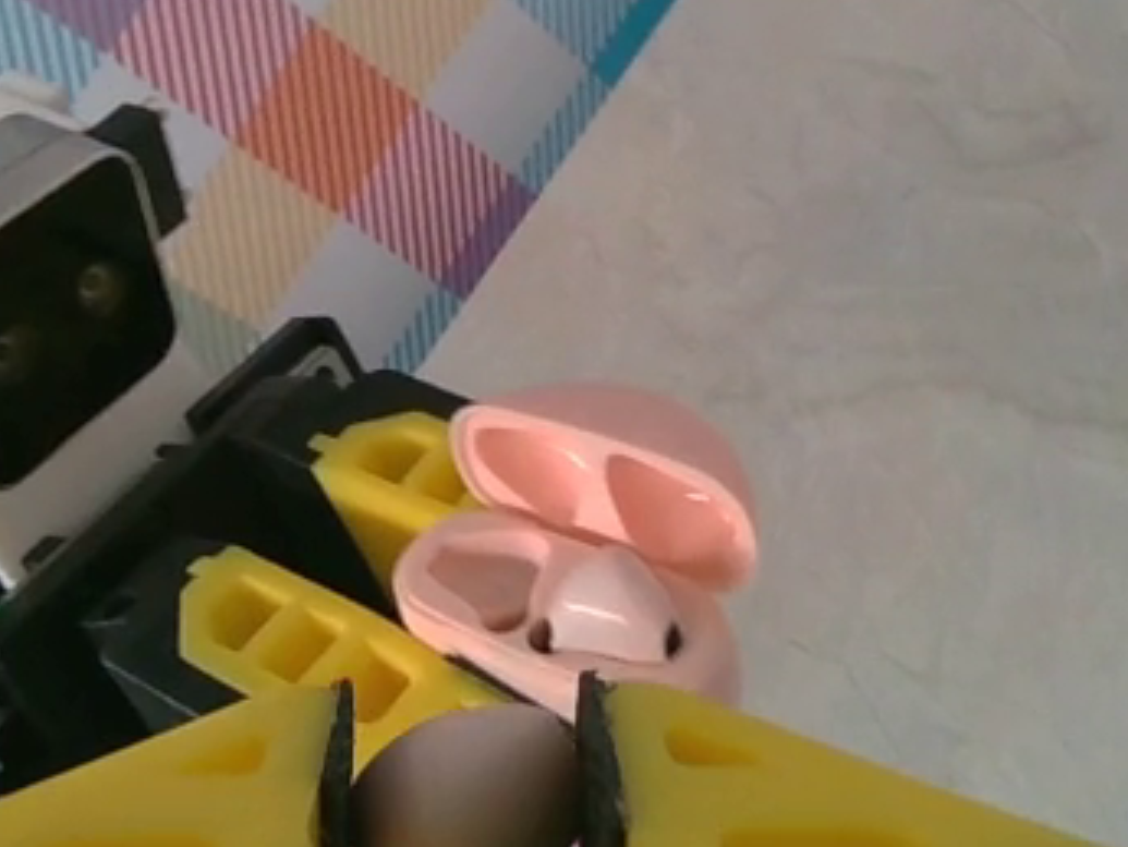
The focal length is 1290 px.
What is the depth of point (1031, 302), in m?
0.499
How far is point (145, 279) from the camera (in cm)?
19.9
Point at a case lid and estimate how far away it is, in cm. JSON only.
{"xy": [609, 462], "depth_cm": 16.8}
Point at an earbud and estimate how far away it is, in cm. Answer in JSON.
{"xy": [465, 812], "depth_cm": 8.2}
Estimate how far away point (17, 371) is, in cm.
18.4
